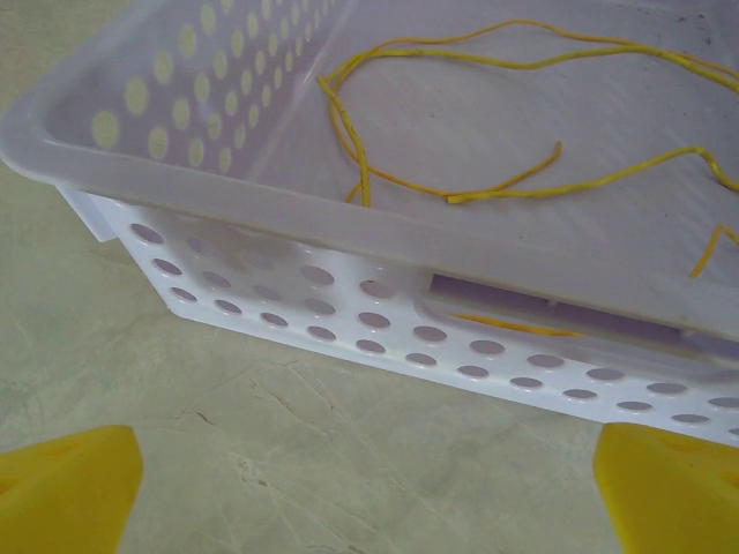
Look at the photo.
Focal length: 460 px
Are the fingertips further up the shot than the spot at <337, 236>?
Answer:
No
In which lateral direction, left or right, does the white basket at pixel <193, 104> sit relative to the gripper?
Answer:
Left
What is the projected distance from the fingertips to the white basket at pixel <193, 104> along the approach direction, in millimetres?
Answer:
88 mm
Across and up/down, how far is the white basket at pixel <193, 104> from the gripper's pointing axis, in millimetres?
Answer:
56 mm left, then 59 mm up
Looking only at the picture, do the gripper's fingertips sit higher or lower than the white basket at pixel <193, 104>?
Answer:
Lower
